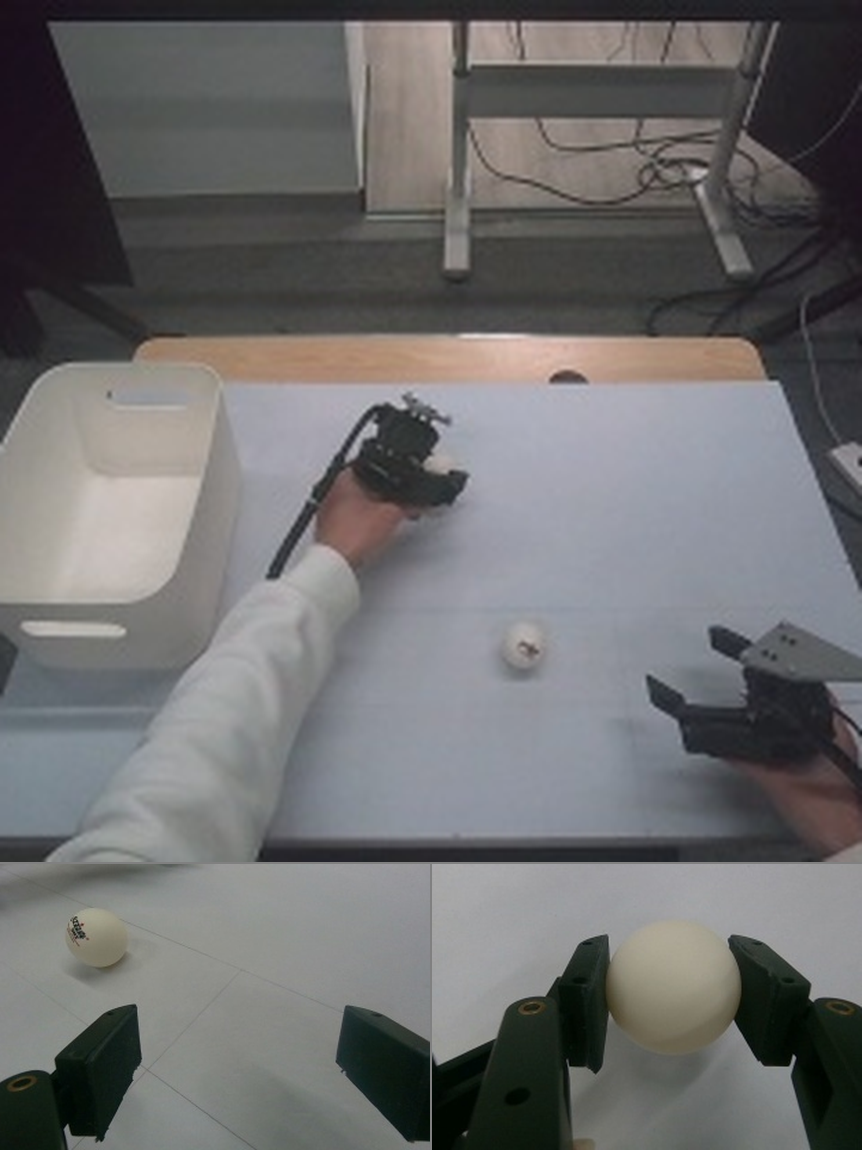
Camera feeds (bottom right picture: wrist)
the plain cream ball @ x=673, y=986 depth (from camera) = 92 mm
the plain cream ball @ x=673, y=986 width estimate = 45 mm
